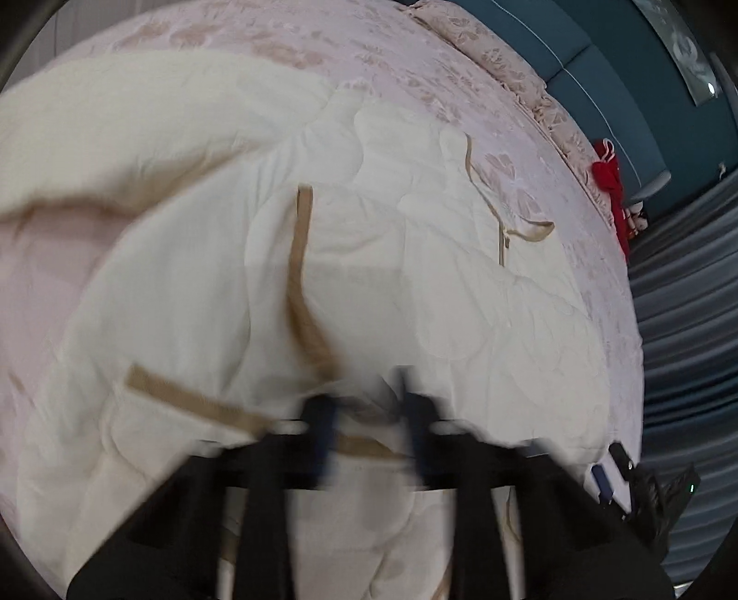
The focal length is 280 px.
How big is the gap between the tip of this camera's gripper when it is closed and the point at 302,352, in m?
0.033

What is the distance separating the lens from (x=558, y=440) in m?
0.225

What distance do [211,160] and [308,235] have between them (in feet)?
0.304

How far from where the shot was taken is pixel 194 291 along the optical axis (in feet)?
0.374

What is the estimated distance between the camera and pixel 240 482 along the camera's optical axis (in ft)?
0.198

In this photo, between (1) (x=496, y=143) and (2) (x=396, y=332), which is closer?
(2) (x=396, y=332)

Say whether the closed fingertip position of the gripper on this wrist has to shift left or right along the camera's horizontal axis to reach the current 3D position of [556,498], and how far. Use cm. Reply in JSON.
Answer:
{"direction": "right", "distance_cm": 4.6}

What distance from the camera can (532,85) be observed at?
778 millimetres

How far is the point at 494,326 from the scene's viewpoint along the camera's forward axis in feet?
0.723

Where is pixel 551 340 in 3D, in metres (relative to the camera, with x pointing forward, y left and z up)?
(0.261, -0.199, -0.044)

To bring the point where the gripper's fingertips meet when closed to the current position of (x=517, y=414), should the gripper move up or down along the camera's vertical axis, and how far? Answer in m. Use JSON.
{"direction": "down", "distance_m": 0.063}

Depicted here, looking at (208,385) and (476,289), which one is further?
(476,289)

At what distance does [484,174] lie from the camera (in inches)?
13.63

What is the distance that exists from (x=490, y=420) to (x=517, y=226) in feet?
0.882

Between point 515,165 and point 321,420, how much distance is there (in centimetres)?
54.8

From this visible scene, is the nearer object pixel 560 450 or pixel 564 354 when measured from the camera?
pixel 560 450

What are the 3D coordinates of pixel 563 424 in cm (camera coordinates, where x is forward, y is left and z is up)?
(23.4, -21.3, -13.5)

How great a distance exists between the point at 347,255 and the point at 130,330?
12.5 centimetres

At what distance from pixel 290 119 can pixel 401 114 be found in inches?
6.26

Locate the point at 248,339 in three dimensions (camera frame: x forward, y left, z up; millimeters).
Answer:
(124, 56, -18)

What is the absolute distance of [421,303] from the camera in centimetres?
18.4

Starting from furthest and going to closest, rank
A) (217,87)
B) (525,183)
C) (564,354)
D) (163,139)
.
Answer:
(525,183)
(564,354)
(217,87)
(163,139)

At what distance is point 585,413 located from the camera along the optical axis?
0.261 metres

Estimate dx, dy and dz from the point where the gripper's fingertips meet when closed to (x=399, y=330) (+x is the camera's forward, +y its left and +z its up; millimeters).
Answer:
(38, -18, 17)

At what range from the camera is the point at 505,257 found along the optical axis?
0.295 metres

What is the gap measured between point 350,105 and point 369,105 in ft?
0.102

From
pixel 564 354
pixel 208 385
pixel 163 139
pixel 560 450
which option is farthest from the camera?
pixel 564 354
